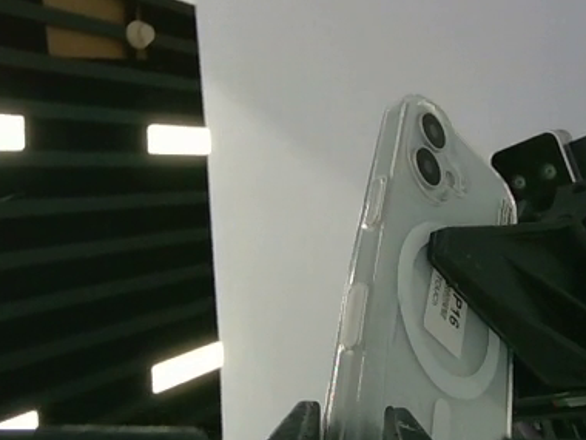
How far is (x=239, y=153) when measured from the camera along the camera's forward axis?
673mm

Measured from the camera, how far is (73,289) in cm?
232.6

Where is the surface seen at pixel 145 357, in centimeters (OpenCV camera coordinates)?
(-57.8, 54.2, 251.4)

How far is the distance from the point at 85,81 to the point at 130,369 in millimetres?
1117

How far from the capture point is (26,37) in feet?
6.967

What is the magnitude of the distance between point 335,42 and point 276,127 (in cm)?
10.9

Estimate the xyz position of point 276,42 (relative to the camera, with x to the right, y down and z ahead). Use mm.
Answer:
(-17, -189, 642)

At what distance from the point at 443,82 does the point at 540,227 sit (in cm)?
36.4

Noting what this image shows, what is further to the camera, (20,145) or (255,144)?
(20,145)

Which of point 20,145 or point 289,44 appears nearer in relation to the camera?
point 289,44

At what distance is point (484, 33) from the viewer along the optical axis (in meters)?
0.522

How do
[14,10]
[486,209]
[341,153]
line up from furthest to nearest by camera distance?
[14,10]
[341,153]
[486,209]

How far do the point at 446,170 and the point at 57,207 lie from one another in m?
2.174

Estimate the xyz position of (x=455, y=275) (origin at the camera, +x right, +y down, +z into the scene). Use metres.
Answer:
(0.049, 0.017, 0.180)

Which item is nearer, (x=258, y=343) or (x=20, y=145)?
(x=258, y=343)

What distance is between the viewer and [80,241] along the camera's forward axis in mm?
2329

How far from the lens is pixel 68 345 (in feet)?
7.562

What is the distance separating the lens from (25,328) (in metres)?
2.222

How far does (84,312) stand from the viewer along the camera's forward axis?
2.343m

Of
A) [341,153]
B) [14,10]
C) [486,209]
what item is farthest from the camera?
[14,10]

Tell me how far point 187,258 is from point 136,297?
255 mm

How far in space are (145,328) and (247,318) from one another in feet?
6.299

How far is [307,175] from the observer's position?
0.630 m
